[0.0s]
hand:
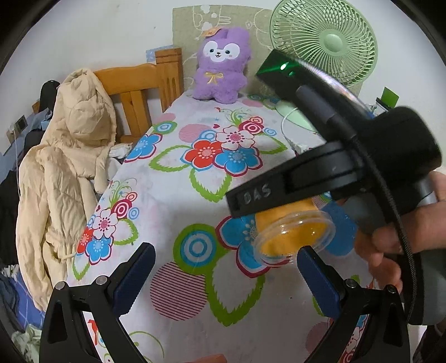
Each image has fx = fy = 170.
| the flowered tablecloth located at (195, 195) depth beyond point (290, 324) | 6.4 cm |
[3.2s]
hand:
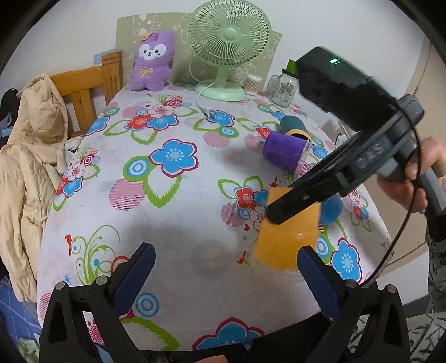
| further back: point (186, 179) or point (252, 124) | point (252, 124) |
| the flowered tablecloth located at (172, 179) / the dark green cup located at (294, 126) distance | 25.6 cm |
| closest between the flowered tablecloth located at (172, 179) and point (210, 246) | point (210, 246) |
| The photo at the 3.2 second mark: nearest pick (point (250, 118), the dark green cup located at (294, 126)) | the dark green cup located at (294, 126) |
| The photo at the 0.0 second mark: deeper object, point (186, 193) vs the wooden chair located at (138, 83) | the wooden chair located at (138, 83) |
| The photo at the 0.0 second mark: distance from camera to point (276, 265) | 15.0 cm |
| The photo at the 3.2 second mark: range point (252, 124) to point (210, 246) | 29.7 cm |
